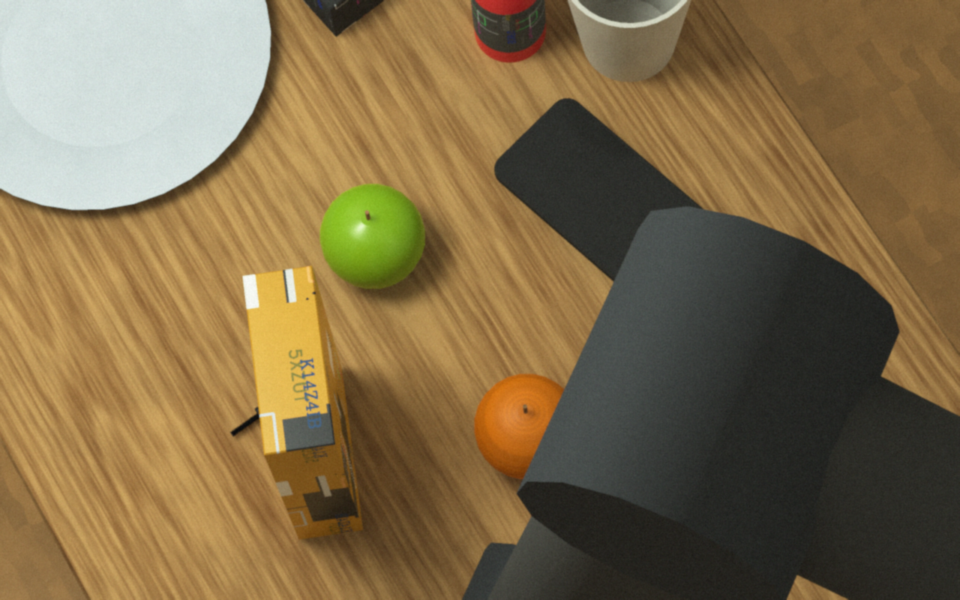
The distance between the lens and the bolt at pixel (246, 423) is 1.7 meters.
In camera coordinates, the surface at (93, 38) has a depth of 1.8 meters.
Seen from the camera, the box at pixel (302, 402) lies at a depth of 1.5 meters.
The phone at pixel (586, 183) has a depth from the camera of 1.7 meters.
